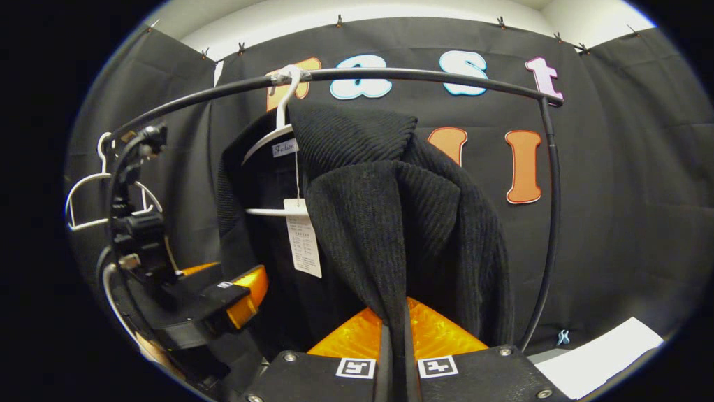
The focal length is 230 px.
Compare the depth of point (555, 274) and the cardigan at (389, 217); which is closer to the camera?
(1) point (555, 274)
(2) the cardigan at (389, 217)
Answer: (2)
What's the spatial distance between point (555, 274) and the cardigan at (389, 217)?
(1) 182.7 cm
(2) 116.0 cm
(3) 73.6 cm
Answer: (2)
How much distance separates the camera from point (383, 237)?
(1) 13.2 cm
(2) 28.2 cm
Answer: (1)
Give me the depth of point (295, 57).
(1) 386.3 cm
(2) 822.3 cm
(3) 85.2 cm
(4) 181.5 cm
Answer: (3)
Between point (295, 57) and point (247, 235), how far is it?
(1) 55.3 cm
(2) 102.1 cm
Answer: (2)
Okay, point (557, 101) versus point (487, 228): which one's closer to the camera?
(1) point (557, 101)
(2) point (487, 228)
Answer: (2)
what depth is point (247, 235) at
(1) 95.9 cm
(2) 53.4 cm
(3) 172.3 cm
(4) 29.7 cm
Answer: (4)
